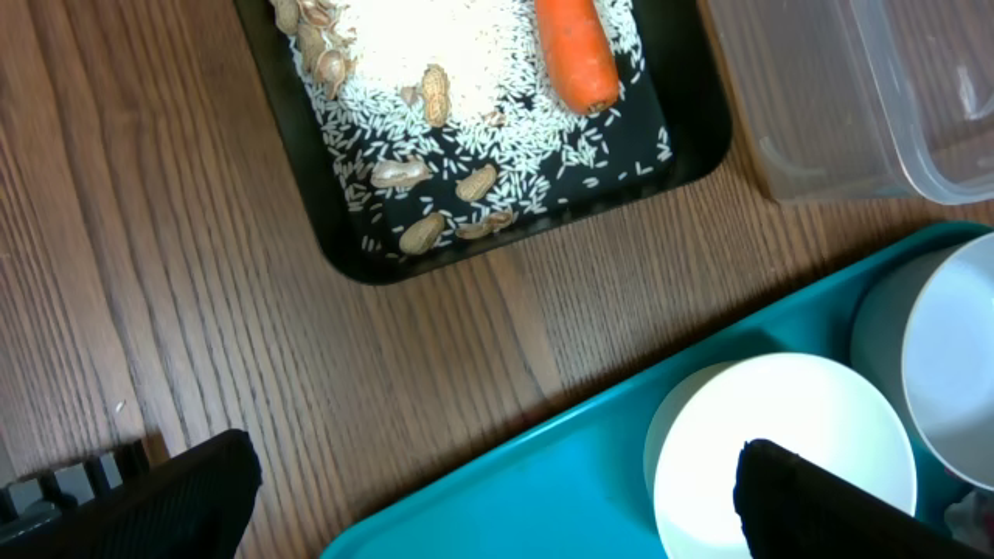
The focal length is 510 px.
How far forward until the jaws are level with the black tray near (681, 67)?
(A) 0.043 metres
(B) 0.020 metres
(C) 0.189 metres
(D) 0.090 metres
(C)
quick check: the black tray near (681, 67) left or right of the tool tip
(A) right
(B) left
(A)
